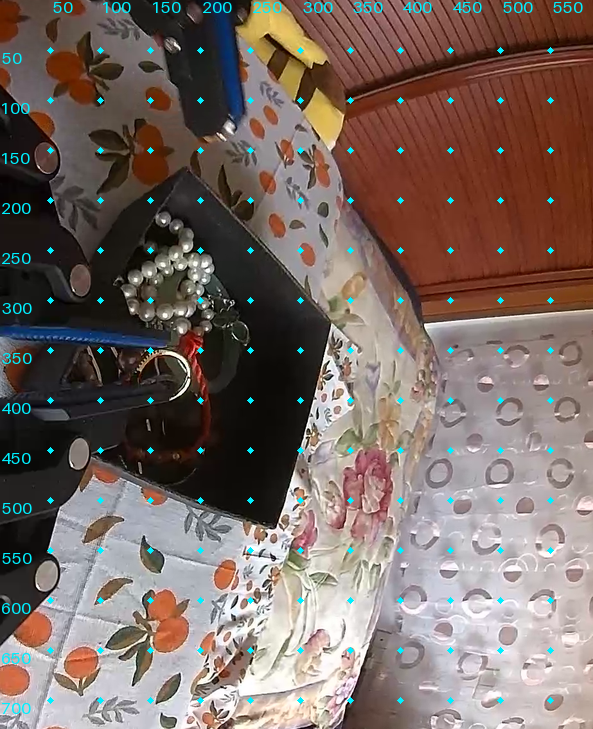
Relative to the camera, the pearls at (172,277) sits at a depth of 18.0 centimetres.
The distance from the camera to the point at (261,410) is 22.0 centimetres.
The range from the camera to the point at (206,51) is 9.8 centimetres.
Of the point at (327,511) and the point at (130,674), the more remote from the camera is the point at (327,511).
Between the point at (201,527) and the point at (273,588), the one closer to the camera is the point at (201,527).
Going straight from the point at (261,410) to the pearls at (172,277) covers 8.8 centimetres.
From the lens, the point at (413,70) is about 66.4 centimetres away.
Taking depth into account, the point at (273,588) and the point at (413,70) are 110.7 centimetres apart.
